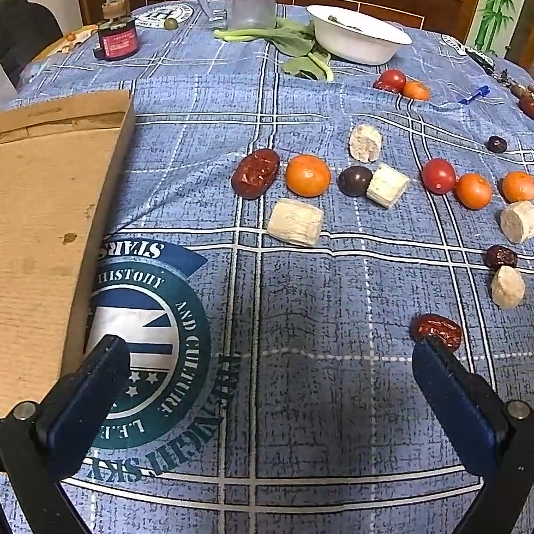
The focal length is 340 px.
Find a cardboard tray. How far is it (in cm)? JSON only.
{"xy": [17, 190], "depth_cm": 23.0}
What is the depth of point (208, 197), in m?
0.243
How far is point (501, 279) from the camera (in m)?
0.193
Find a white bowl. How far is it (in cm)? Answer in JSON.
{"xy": [360, 37], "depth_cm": 35.0}
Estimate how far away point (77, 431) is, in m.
0.064
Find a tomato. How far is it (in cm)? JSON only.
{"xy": [438, 175], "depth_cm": 24.7}
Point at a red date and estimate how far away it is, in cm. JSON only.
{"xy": [253, 175], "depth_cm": 22.8}
